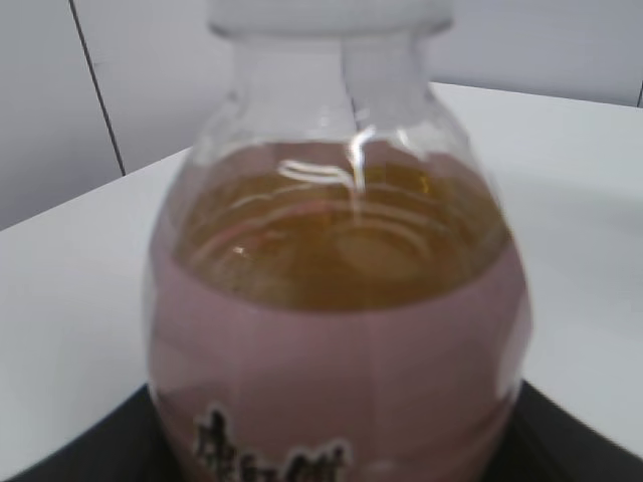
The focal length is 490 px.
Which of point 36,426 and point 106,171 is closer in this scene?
point 36,426

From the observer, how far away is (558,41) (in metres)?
0.574

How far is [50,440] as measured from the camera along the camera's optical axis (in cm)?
23.1

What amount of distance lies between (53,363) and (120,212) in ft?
0.539

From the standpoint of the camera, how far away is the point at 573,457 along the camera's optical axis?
71 mm

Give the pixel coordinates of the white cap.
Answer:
[332,15]

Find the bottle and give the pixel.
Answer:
(338, 301)

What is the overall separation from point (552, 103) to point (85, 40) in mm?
488

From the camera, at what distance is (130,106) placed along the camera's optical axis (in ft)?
1.813

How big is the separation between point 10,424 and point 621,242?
36.5 centimetres

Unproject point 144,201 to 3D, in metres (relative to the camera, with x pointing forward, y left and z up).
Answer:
(0.423, 0.151, 0.019)

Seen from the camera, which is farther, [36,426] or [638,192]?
[638,192]

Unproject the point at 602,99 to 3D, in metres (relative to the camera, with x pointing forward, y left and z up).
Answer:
(0.574, -0.323, 0.143)

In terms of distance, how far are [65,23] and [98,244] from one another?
0.804 ft

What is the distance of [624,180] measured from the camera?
0.393 m

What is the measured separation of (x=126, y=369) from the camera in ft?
0.868

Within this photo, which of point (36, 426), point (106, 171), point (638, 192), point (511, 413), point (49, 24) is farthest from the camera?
point (106, 171)

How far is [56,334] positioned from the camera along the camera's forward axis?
291 millimetres

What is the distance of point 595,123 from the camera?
49.1 cm
